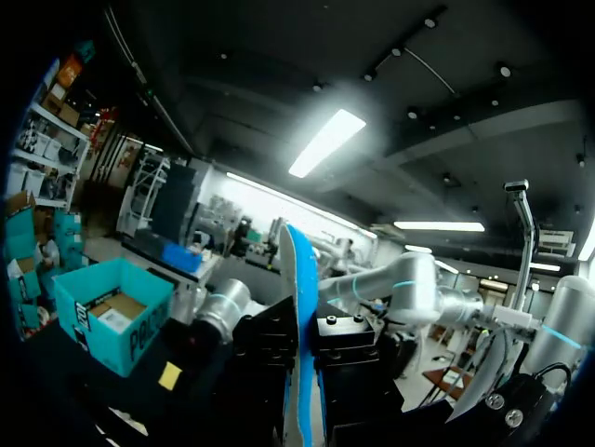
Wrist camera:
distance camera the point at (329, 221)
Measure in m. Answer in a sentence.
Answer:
Relative to the camera, the point at (329, 221) sits at a depth of 5.018 metres.
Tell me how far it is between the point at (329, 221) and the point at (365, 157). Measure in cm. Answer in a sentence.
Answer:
As the crow flies, the point at (329, 221) to the point at (365, 157) is 237.1 centimetres.
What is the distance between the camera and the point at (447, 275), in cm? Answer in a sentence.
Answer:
Looking through the camera, the point at (447, 275) is about 437.7 centimetres away.
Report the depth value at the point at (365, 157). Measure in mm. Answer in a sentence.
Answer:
The camera sees the point at (365, 157) at a depth of 2857 millimetres.
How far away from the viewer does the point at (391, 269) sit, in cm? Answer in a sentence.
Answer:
Along the camera's viewing axis, the point at (391, 269) is 46.7 centimetres out.
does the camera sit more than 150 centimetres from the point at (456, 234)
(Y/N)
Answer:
Y.
